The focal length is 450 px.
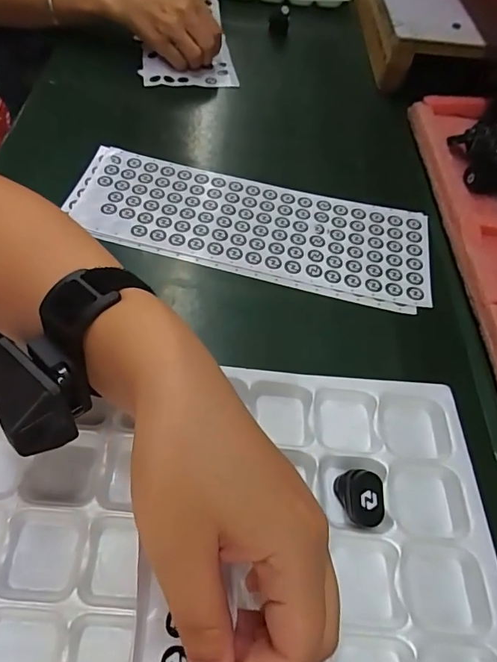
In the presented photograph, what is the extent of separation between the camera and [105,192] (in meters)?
0.40

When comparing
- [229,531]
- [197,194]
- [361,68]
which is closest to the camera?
[229,531]

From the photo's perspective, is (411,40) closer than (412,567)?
No

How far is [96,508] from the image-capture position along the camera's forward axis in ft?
0.82

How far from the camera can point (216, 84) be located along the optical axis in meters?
0.52

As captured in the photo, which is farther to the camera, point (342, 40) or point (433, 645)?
point (342, 40)

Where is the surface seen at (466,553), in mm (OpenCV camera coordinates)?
(118, 121, 266)

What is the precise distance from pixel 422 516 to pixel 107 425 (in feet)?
0.65

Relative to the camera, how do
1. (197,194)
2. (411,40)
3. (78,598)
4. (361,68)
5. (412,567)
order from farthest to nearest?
(361,68), (411,40), (197,194), (412,567), (78,598)

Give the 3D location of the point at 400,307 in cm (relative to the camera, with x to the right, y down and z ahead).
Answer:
(11.8, -2.0, 36.8)

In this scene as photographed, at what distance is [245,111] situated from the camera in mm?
502

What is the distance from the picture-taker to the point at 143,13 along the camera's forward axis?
1.567 feet

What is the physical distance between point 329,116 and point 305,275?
23.1 centimetres

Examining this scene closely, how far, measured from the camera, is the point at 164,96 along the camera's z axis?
508mm

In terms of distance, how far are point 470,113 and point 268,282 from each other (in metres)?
0.35

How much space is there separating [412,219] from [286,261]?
0.428ft

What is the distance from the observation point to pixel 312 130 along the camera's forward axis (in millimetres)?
485

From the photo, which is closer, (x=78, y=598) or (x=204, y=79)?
(x=78, y=598)

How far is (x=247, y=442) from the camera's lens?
0.600 ft

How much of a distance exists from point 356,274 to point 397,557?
210mm

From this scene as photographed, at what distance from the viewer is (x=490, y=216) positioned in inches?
16.91

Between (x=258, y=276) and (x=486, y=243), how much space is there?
0.674 feet

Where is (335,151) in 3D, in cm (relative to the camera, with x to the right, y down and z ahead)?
(8.8, -18.7, 46.6)
